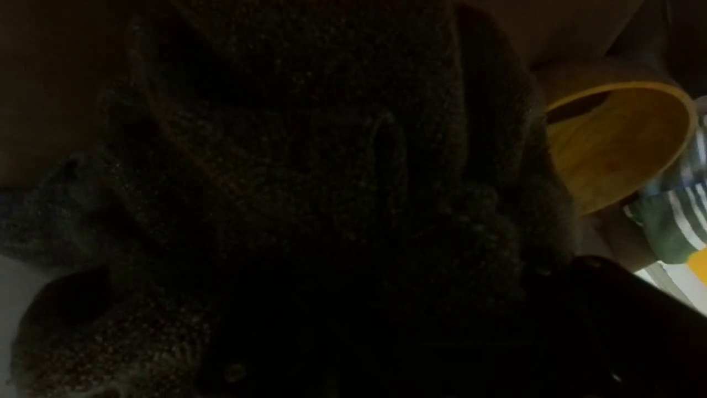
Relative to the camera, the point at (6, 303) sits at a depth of 43 cm.
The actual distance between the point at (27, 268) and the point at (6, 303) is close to 4 cm.
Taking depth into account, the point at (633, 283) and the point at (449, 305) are 5 cm apart.
